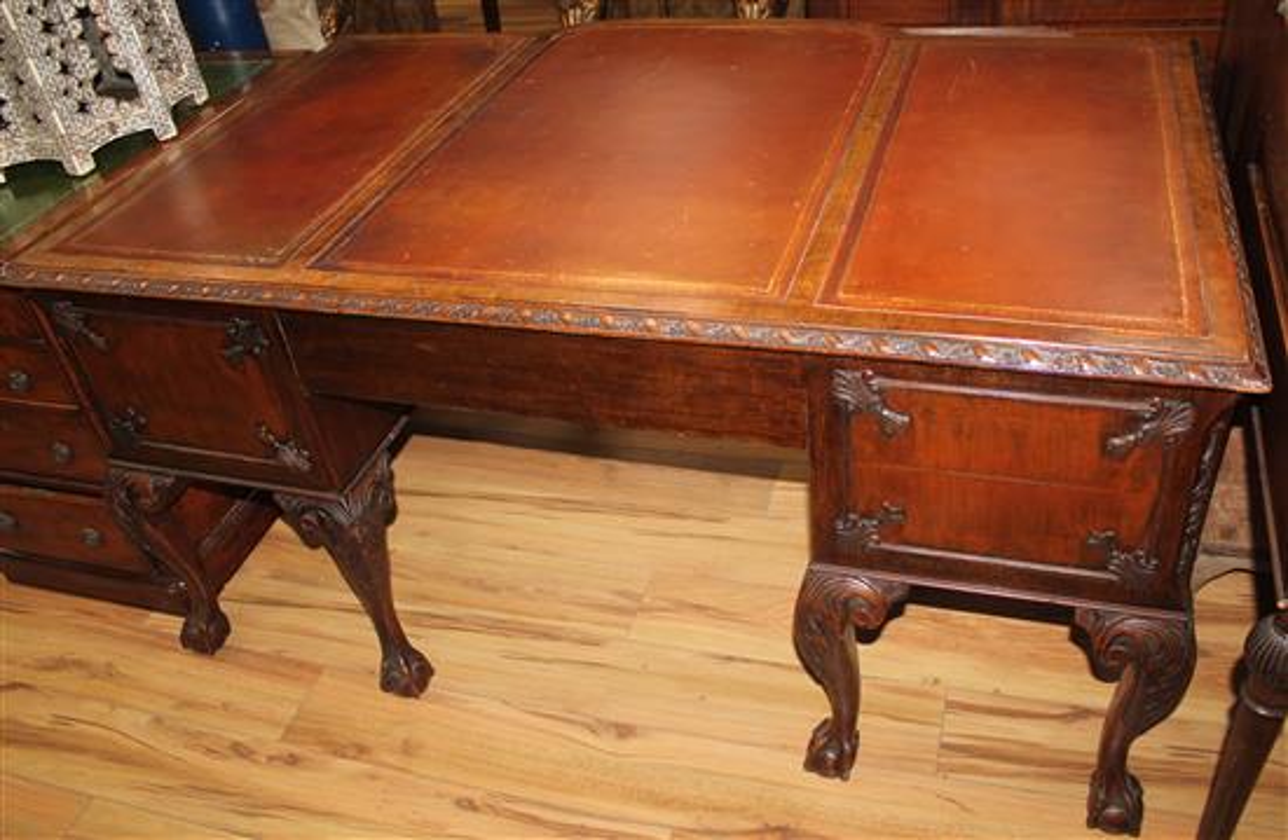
Estimate the camera's range to the cabriole leg @ (364, 565). Tell me briefly.
Around 2.61 metres.
Could you estimate how far the carved scroll ornament @ (867, 401) is from the camera? Answer in a sentence.
The depth is 2.06 metres.
How much farther off is the spot at pixel (305, 169) than the desk drawer @ (998, 480)? Answer in a sentence.
Depth difference is 0.43 metres.
Of the spot at pixel (350, 333) and the spot at pixel (300, 595), which has the smaller depth? Tell me briefly.
Closer: the spot at pixel (350, 333)
What's the depth of the spot at pixel (523, 623) in this frame? Answer in a sentence.
It's roughly 2.97 metres from the lens.
Measure how far the spot at pixel (305, 169) and the desk drawer @ (998, 480) are from each other. Answer in a sentence.
It comes to 1.09 metres.
